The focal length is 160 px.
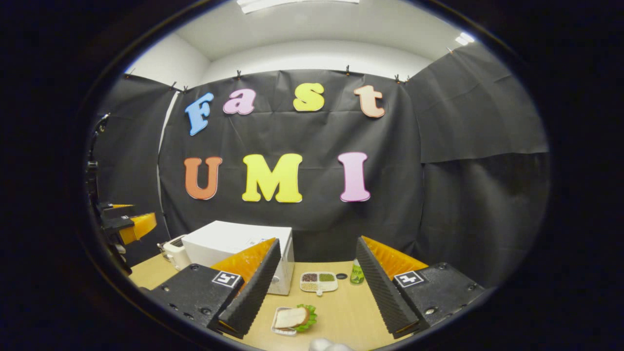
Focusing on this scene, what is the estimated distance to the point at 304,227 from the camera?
2.809 ft

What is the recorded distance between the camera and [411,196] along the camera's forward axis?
32.23 inches

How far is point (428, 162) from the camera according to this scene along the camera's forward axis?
74.5 cm

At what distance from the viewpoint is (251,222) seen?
33.37 inches

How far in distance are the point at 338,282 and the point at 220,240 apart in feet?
1.73

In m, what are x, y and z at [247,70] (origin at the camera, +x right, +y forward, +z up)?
(-0.516, 0.853, 0.966)

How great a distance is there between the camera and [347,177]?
862 millimetres

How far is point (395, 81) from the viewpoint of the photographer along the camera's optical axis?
85.8cm

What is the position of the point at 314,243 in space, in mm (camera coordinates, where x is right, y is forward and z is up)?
(3, 855, -433)

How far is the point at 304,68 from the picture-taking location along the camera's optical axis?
2.888 feet

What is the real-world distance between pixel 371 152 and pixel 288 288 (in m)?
0.88

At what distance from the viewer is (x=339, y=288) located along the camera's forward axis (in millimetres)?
486

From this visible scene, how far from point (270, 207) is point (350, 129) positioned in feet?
2.29

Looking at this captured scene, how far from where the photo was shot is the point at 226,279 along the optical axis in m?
0.06

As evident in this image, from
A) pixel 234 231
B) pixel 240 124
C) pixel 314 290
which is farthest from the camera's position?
pixel 240 124

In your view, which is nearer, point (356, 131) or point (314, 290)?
point (314, 290)

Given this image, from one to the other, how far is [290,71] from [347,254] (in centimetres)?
146.1

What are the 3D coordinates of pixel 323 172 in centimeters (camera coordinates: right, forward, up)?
(5.8, 87.8, 4.3)

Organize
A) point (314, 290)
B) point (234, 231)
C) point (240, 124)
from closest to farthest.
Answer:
1. point (314, 290)
2. point (234, 231)
3. point (240, 124)

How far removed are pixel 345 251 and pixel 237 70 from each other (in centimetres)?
163.9

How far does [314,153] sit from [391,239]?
77.3 centimetres

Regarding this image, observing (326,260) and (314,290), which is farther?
(326,260)
